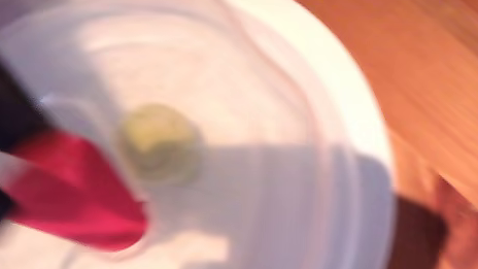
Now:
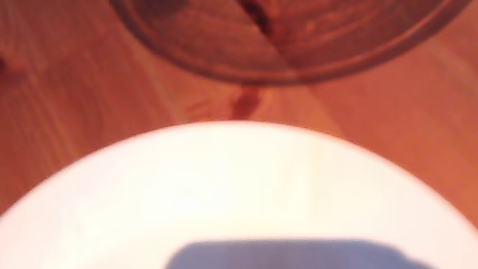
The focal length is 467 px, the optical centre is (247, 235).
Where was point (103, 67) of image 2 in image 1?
out of view
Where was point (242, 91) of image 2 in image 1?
out of view
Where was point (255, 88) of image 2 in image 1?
out of view
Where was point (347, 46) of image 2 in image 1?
out of view
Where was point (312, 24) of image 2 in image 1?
out of view
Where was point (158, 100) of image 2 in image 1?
out of view
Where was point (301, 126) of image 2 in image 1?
out of view
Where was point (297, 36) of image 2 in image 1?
out of view
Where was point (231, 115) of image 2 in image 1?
out of view
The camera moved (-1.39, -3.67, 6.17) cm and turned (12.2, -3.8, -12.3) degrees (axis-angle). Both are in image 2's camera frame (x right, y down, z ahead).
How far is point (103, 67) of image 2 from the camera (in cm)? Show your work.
Match in image 1: out of view, so can't triangulate
Depth ~ 21.4 cm
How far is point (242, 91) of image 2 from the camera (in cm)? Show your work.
Match in image 1: out of view, so can't triangulate
Depth ~ 19.7 cm
